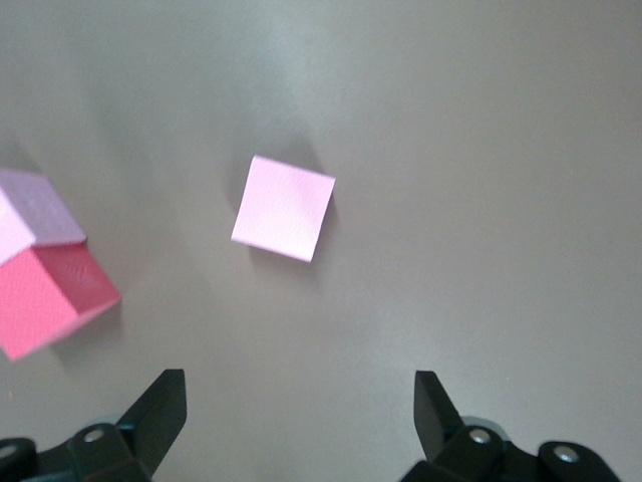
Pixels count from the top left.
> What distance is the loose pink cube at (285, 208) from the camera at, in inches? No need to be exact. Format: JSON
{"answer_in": 11}
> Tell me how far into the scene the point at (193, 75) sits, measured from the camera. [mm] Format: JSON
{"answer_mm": 328}
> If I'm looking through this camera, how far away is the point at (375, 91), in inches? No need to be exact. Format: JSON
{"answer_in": 13}
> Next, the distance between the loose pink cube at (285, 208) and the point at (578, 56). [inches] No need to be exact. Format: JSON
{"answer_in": 11}
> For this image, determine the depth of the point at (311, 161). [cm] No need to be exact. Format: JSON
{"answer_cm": 33}
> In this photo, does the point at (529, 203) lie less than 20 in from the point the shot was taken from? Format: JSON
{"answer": true}
